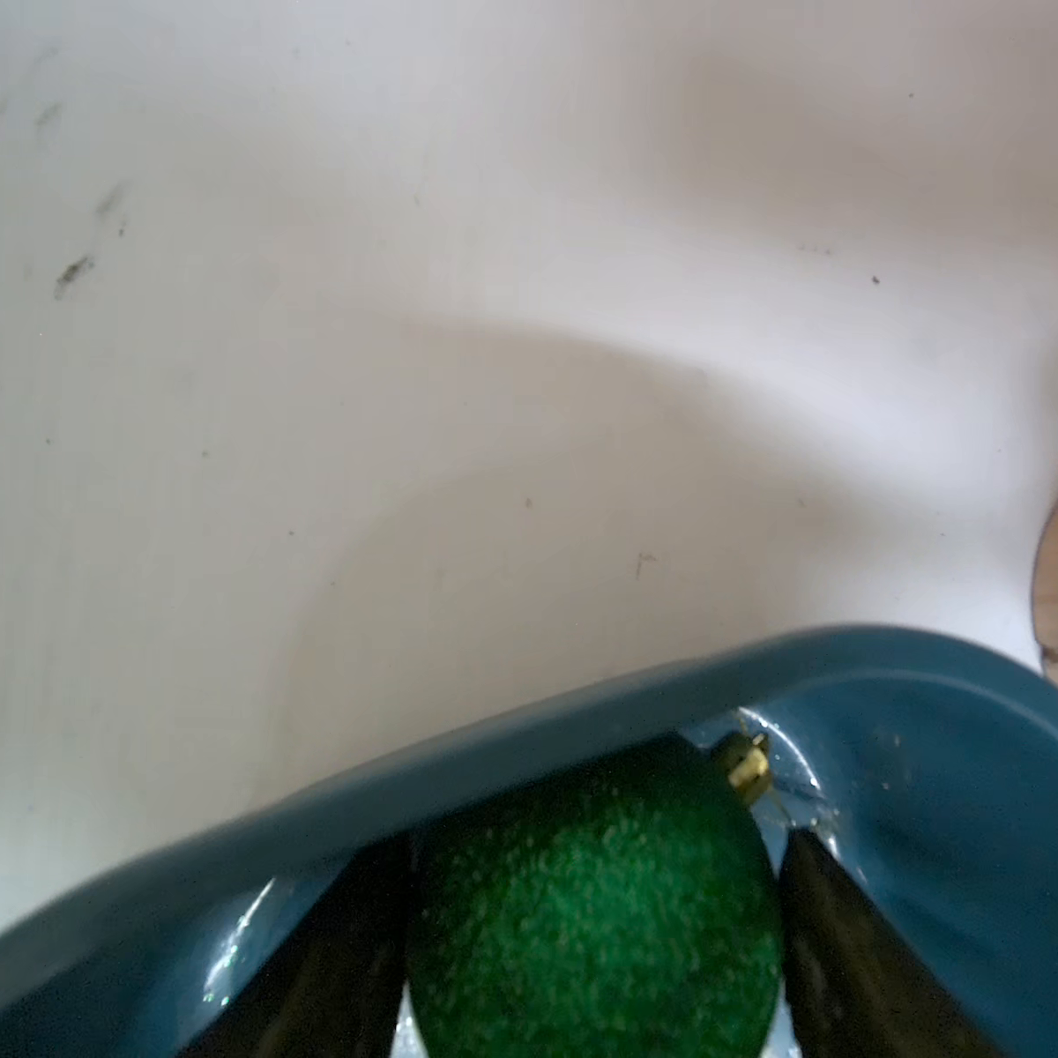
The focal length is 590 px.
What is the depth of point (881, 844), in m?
0.12
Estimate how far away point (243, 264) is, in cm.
12.0
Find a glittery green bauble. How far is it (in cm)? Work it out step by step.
Location: (594, 931)
Opposite edges: (422, 897), (776, 897)
Size in pixels = 776 - 422 = 354 px
Actual size ~ 4.8 cm
Depth = focal length * actual size / size in pixels = 590 * 4.8 / 354 = 8.0 cm
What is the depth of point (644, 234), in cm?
13.5
